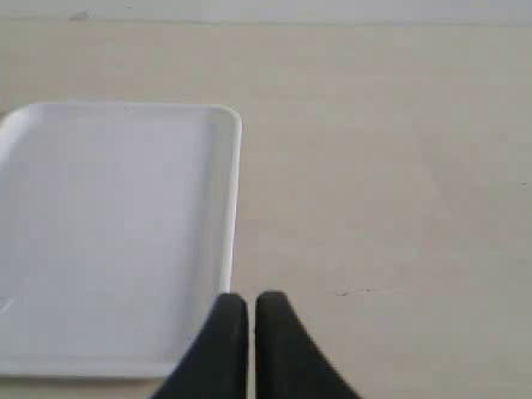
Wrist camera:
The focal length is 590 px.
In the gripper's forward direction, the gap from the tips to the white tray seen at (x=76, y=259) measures 220 mm.
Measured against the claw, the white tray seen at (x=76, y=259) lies left.
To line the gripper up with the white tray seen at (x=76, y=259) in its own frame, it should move 107 mm to the left and 103 mm down.
